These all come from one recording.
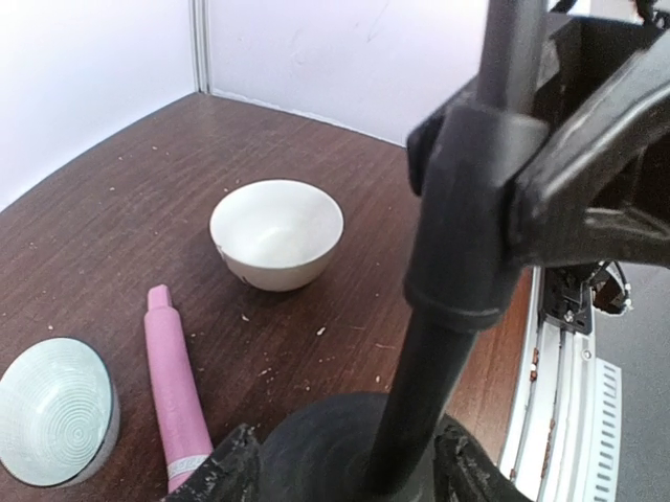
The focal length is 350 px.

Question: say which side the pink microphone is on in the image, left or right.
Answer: Left

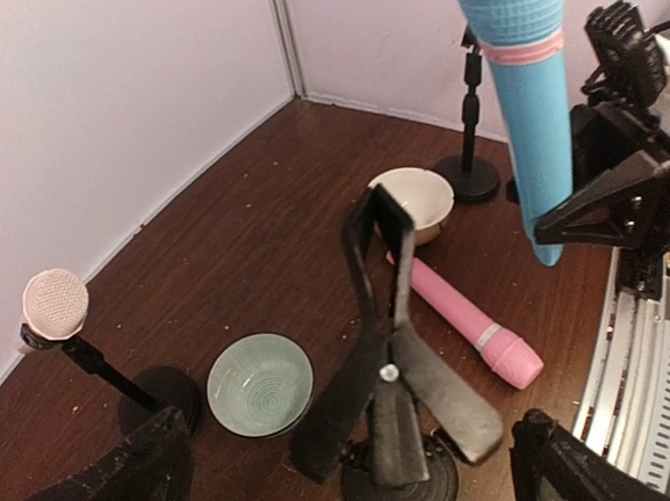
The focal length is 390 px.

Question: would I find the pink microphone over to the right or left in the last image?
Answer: Right

